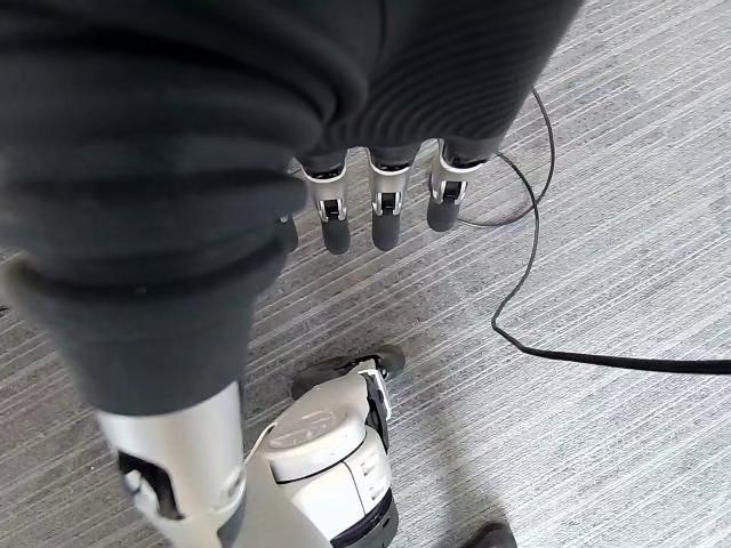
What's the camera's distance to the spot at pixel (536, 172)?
24.4 in
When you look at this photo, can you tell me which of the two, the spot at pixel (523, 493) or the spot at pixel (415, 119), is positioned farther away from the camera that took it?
the spot at pixel (523, 493)
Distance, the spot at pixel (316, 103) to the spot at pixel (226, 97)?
0.8 in
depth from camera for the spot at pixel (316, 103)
2.5 in
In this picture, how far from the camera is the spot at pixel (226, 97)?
1.9 in
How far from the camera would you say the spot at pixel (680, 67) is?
24.4 in
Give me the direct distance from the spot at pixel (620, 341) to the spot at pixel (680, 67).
19.5 in
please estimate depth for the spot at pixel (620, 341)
24.2 in
